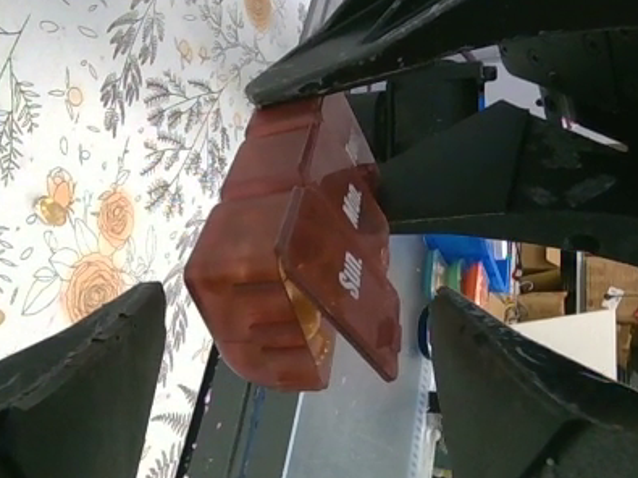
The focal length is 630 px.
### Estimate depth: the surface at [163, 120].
~36.0 centimeters

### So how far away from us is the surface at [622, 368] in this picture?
~380.7 centimeters

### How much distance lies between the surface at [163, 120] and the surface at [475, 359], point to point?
~29.0 centimeters

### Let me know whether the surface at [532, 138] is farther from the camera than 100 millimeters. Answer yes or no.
yes

